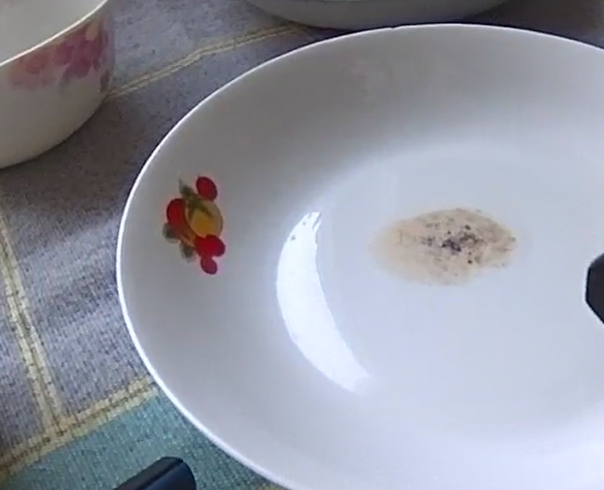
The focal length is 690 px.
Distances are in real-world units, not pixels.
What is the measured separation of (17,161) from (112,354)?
10.6 cm

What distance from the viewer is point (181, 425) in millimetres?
170

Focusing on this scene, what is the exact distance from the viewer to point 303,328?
0.582 feet

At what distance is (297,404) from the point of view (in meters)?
0.15

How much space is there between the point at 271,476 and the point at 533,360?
77 millimetres

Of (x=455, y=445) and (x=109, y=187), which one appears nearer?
(x=455, y=445)

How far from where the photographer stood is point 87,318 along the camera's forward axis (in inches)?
7.78

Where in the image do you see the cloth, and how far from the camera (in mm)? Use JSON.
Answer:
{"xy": [60, 274], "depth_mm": 210}

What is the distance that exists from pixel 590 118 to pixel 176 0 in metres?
0.24

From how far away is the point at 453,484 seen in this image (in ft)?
0.43

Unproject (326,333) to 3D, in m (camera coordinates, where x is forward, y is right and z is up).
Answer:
(0.175, 0.006, -0.022)

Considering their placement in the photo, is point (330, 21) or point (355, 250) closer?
point (355, 250)

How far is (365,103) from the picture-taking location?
22.9 cm

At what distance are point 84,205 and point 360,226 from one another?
101 millimetres

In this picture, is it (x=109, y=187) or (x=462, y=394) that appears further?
(x=109, y=187)

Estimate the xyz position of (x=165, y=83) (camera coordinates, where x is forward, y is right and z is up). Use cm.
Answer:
(29.1, -6.0, 6.9)

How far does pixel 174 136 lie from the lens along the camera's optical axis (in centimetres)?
20.1

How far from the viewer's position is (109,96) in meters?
0.29
